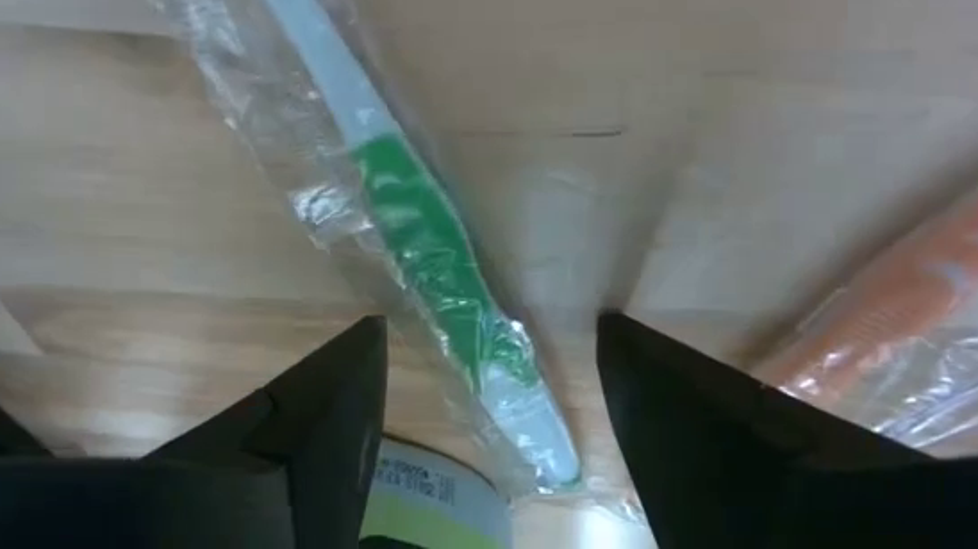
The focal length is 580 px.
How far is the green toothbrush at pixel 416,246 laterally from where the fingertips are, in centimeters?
Left by 1.5 centimeters
